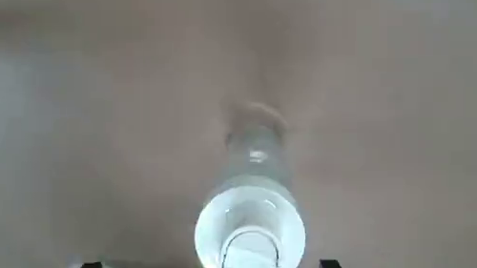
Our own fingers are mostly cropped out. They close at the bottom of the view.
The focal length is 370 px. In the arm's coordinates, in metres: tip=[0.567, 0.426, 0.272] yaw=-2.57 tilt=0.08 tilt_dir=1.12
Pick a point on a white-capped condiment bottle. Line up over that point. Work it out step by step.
White-capped condiment bottle: pixel (250, 233)
Where the gripper would land: (220, 245)
Gap right in the image ≈ 0.014 m
Gap up in the image ≈ 0.007 m
Image right, in the arm's axes = (cos(yaw), sin(yaw)) = (cos(-2.57), sin(-2.57)) = (-0.841, -0.541)
Image up, in the arm's axes = (-sin(yaw), cos(yaw)) = (0.541, -0.841)
Move = gap right · image right + gap up · image up = 0.014 · (-0.841, -0.541) + 0.007 · (0.541, -0.841) = (-0.008, -0.013) m
Target = tip + move = (0.567, 0.426) + (-0.008, -0.013) = (0.559, 0.413) m
Length of the move = √((-0.008)² + (-0.013)²) = 0.015 m
Lined up to begin with (within 0.02 m)? 0.015 < 0.02, so yes
